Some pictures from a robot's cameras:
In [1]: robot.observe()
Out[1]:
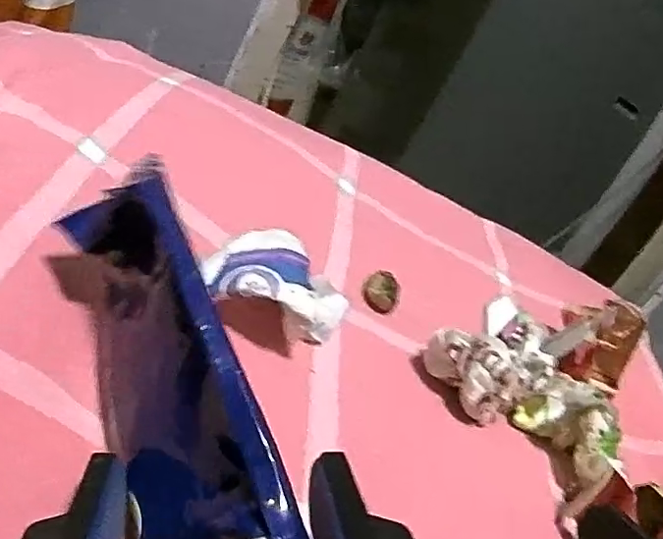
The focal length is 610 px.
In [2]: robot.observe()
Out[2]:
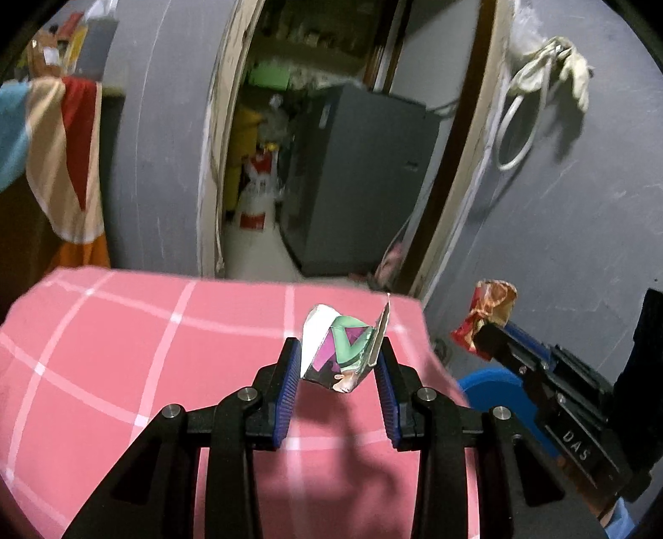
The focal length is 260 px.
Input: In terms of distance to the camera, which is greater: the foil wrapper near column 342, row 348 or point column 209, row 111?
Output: point column 209, row 111
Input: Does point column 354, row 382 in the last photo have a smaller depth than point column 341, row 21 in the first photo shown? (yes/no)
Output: yes
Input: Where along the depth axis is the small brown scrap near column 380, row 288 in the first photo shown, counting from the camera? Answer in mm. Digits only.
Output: 251
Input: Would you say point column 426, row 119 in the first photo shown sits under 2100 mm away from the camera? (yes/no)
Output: yes
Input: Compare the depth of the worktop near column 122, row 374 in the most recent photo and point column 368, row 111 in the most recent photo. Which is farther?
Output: point column 368, row 111 in the most recent photo
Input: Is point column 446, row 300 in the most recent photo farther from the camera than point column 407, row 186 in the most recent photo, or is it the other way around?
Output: point column 407, row 186 in the most recent photo
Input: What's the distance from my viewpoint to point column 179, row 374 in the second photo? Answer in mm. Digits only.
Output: 157
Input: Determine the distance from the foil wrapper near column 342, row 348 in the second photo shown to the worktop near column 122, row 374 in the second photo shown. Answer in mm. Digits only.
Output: 169
